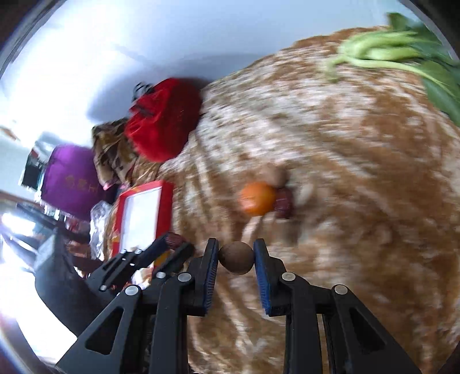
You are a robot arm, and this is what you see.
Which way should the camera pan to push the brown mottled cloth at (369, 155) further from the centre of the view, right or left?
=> left
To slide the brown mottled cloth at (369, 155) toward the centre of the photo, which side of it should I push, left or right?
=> right
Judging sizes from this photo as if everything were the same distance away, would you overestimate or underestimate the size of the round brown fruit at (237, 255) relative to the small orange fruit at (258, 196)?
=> overestimate
